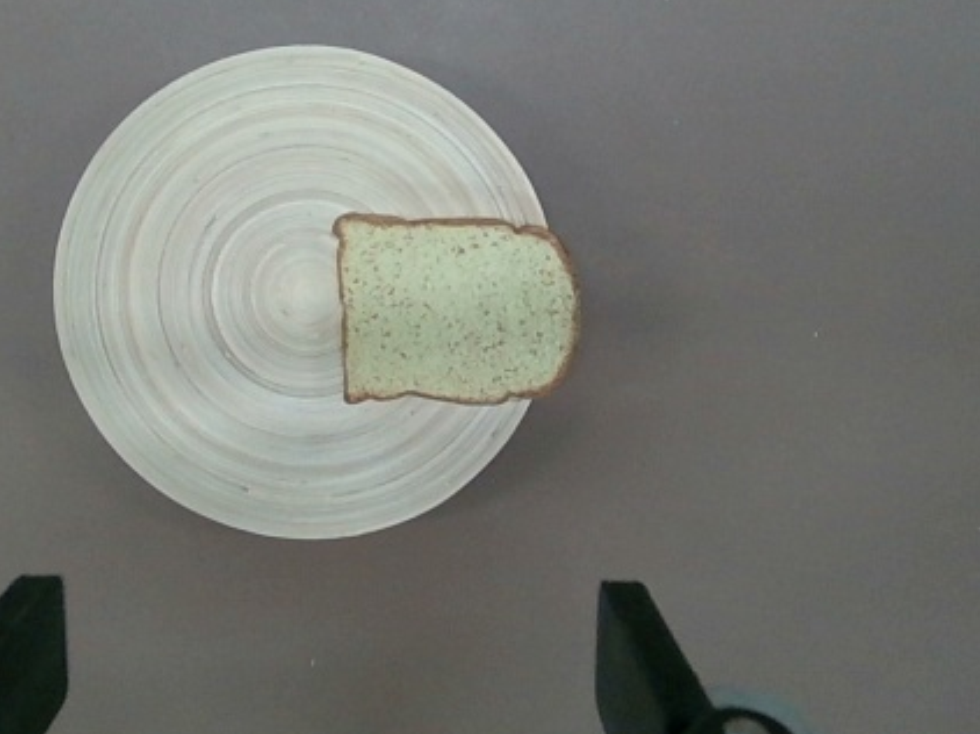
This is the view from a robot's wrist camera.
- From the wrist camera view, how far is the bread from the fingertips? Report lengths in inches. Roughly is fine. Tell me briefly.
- The bread sits 15 in from the gripper's fingertips.
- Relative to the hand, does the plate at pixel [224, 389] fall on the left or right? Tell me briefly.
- From the hand's current position, the plate at pixel [224, 389] is to the left.
